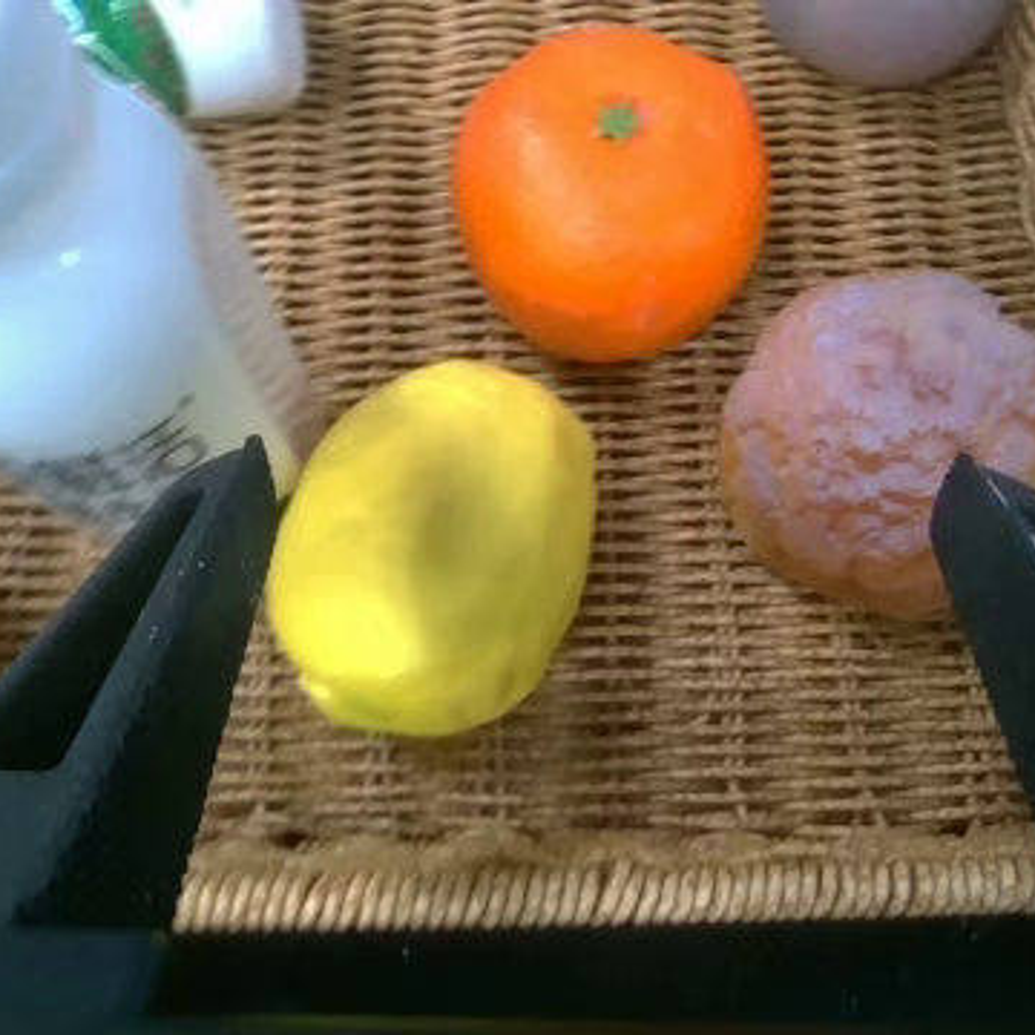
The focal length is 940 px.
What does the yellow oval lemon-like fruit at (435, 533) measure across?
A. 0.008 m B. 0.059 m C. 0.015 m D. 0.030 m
B. 0.059 m
